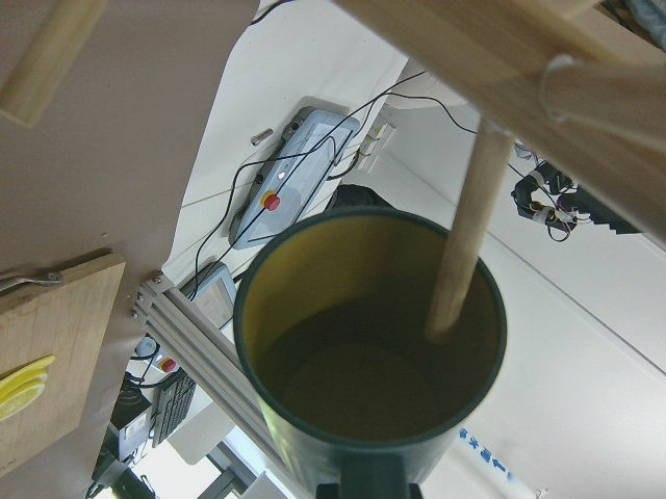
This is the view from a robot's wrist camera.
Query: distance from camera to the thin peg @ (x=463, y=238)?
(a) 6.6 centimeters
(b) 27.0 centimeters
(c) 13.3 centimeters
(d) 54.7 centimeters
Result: (c)
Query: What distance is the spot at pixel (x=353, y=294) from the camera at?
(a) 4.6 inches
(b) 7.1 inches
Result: (b)
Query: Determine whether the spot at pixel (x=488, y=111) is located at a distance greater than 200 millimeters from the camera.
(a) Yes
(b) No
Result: (b)
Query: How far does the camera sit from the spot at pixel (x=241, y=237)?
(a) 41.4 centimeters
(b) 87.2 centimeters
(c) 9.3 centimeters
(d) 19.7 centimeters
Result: (b)
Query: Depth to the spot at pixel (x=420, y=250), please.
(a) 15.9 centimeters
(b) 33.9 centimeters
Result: (a)
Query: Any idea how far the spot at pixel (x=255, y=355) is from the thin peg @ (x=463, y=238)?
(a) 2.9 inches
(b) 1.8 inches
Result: (a)
